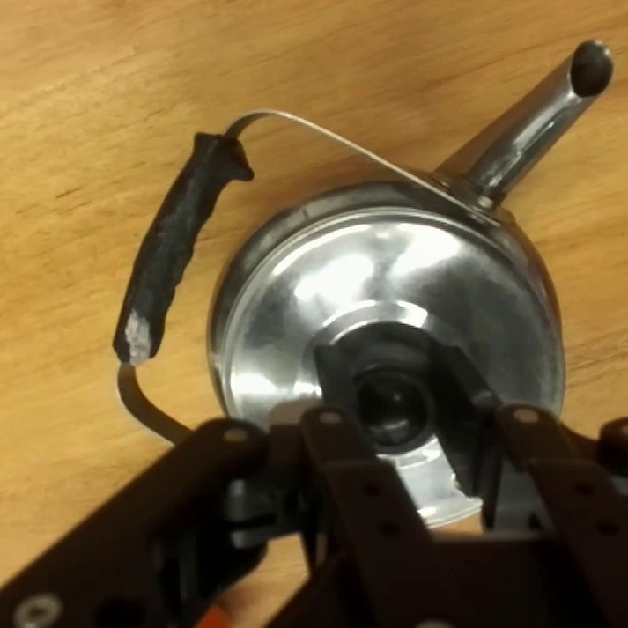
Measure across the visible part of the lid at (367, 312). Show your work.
Actual size: about 8.9 cm
Edges: (227, 319), (551, 304)
Size in the image = sqrt((551 - 227)^2 + (319 - 304)^2) = 324 px
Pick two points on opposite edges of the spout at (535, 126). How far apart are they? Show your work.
Actual size: about 1.5 cm
Edges: (514, 105), (553, 144)
Size in the image = sqrt((553 - 514)^2 + (144 - 105)^2) = 55 px
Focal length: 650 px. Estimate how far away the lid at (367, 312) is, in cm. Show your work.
Depth = focal length * actual size / size in the image = 650 * 8.9 / 324 = 17.9 cm
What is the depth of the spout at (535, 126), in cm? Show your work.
Depth = focal length * actual size / size in the image = 650 * 1.5 / 55 = 17.7 cm
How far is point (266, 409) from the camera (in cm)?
18.6
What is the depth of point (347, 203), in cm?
17.6
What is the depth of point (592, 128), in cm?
23.4
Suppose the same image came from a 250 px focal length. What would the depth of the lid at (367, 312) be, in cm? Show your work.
Depth = focal length * actual size / size in the image = 250 * 8.9 / 324 = 6.9 cm
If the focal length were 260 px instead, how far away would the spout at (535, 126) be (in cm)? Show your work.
Depth = focal length * actual size / size in the image = 260 * 1.5 / 55 = 7.1 cm
